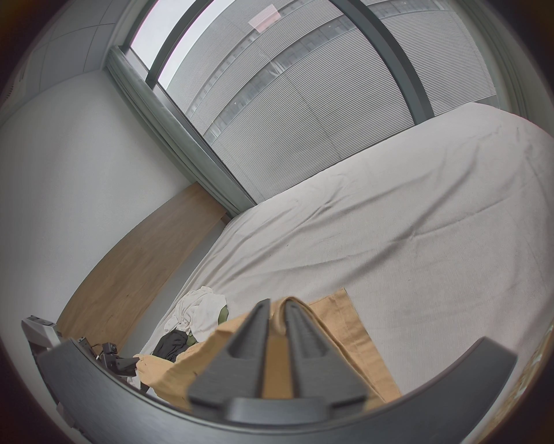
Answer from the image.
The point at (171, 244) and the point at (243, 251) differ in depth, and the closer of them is the point at (243, 251).
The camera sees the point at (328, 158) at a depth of 91.2 cm.
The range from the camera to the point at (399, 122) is 62.7 cm.
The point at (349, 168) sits 62.4 cm from the camera.
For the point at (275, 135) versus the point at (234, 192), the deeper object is the point at (234, 192).
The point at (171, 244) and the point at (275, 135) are 102.8 cm apart.
